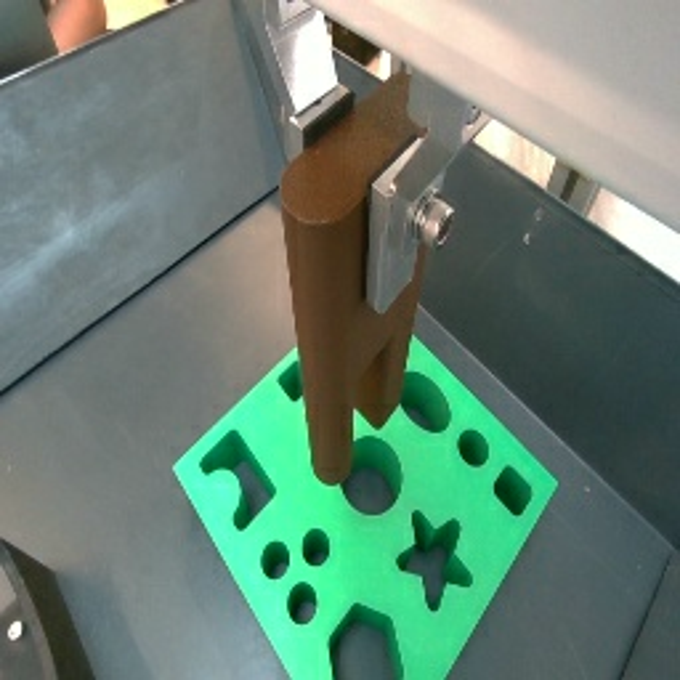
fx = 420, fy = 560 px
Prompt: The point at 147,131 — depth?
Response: It's roughly 48.7cm from the lens.

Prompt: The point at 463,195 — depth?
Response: It's roughly 40.7cm from the lens.

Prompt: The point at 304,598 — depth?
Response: It's roughly 32.7cm from the lens.

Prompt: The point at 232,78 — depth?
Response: It's roughly 53.9cm from the lens.

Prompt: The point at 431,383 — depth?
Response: It's roughly 38.6cm from the lens.

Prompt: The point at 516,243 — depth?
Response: It's roughly 38.7cm from the lens.

